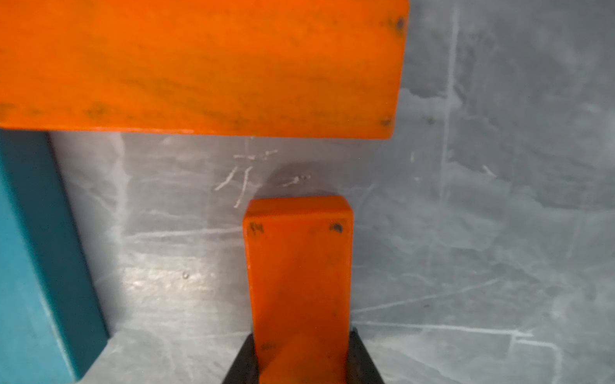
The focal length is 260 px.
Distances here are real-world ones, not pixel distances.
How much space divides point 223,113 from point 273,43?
1.8 centimetres

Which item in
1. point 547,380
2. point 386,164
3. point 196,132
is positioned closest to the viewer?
point 196,132

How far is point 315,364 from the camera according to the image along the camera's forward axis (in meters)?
0.081

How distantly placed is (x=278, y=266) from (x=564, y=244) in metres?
0.106

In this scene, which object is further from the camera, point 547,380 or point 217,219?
point 547,380

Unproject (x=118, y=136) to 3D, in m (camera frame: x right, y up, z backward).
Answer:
(-0.052, 0.014, -0.072)

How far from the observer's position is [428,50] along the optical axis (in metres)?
0.074

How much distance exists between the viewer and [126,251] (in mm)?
81

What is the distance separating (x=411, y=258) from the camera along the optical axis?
0.092 m

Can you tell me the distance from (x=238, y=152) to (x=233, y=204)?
0.050 feet

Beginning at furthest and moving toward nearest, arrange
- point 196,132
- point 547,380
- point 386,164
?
point 547,380
point 386,164
point 196,132

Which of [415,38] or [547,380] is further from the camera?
[547,380]

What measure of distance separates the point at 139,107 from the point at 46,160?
3.5cm

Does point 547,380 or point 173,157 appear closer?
point 173,157

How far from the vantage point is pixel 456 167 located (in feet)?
0.277

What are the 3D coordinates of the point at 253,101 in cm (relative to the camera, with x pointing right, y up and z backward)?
(-1.3, 1.9, -6.1)

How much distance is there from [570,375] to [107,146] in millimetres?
201

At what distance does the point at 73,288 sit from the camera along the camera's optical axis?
0.076 m

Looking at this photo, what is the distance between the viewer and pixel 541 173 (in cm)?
8.8

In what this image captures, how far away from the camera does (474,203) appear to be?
0.089 meters

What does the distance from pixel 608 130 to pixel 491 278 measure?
58 millimetres

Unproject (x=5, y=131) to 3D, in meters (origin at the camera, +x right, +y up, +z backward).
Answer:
(-0.070, 0.013, -0.060)

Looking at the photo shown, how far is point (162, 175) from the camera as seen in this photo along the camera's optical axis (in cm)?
7.6
